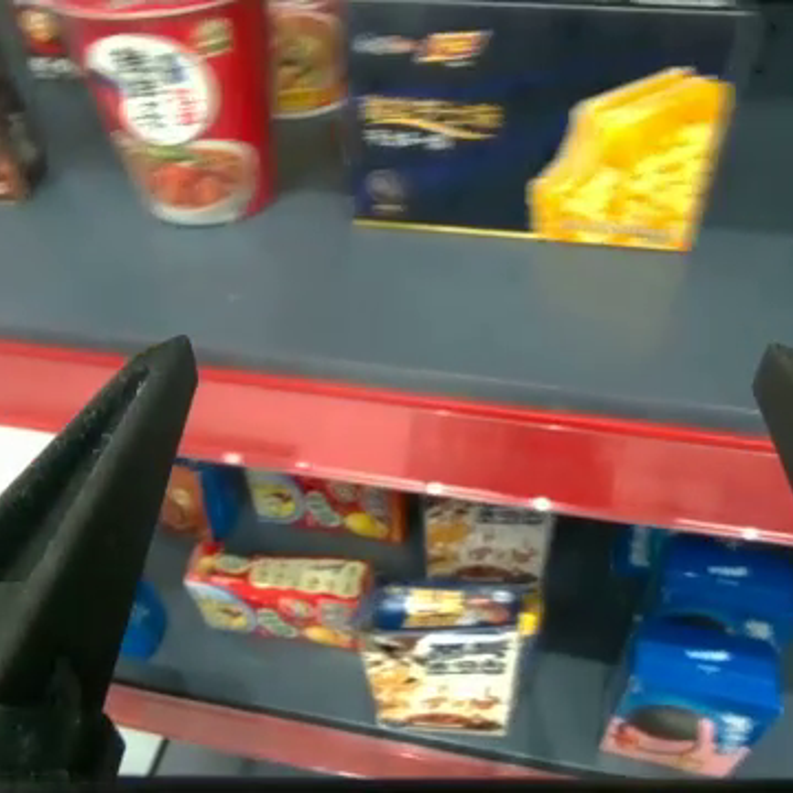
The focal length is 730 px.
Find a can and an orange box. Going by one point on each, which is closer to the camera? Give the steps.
Can: pixel (166, 53), depth ≈ 27.4 cm
Orange box: pixel (274, 595), depth ≈ 57.4 cm
Compare the depths: 27.4 < 57.4
Closer to the camera: can
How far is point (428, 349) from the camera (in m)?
0.276
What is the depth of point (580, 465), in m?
0.260
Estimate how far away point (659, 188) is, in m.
0.301
